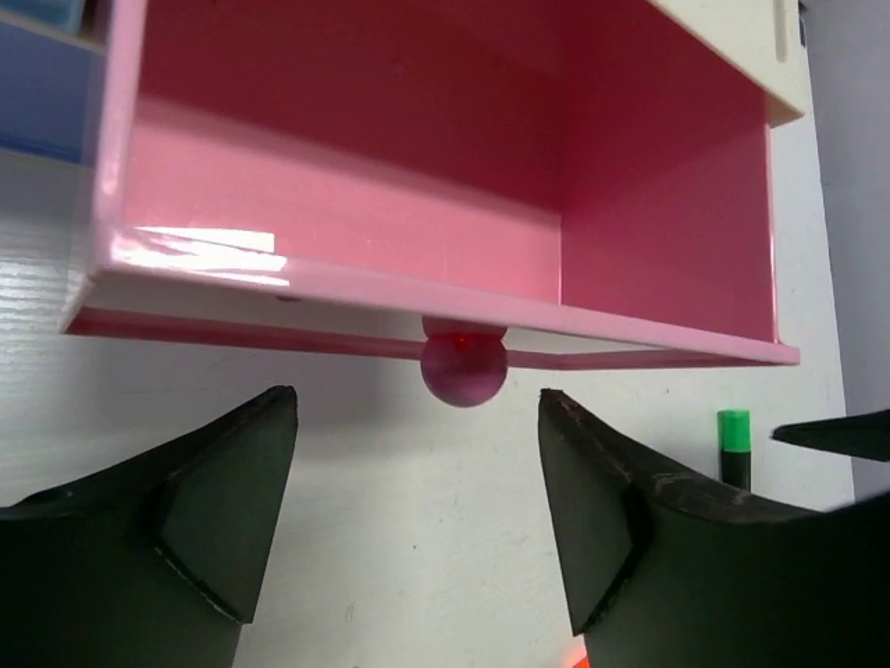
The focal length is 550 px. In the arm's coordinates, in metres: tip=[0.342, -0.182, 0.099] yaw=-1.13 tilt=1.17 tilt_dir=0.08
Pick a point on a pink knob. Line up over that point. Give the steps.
Pink knob: at (465, 355)
Where the gripper would land: (281, 408)
Offset right in the picture ~ -0.016 m, ignoring height (the point only appears right of the landing spot because of the viewpoint)
Offset up in the picture ~ 0.008 m
Picture right, in the arm's axes = (cos(yaw), sin(yaw)) = (cos(-1.13), sin(-1.13)) = (0.427, -0.904)
Picture up, in the arm's axes = (-sin(yaw), cos(yaw)) = (0.904, 0.427)
Move = offset right * picture right + offset up * picture up = -0.016 * (0.427, -0.904) + 0.008 * (0.904, 0.427) = (0.000, 0.018) m
Goal = tip + move = (0.342, -0.182) + (0.000, 0.018) = (0.342, -0.164) m
Distance to move = sqrt(0.000**2 + 0.018**2) = 0.018 m
Lined up already (within 0.02 m)? 0.018 < 0.02, so yes
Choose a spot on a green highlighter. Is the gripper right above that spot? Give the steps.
Green highlighter: at (733, 423)
Where the gripper would land: (281, 408)
Offset right in the picture ~ 0.364 m
Offset up in the picture ~ -0.006 m
Picture right, in the arm's axes = (cos(yaw), sin(yaw)) = (cos(-1.13), sin(-1.13)) = (0.427, -0.904)
Picture up, in the arm's axes = (-sin(yaw), cos(yaw)) = (0.904, 0.427)
Move = offset right * picture right + offset up * picture up = 0.364 * (0.427, -0.904) + (-0.006) * (0.904, 0.427) = (0.150, -0.332) m
Goal = tip + move = (0.342, -0.182) + (0.150, -0.332) = (0.492, -0.514) m
Distance to move = sqrt(0.150**2 + (-0.332)**2) = 0.364 m
Lined up (within 0.02 m)? 0.364 >= 0.02, so no
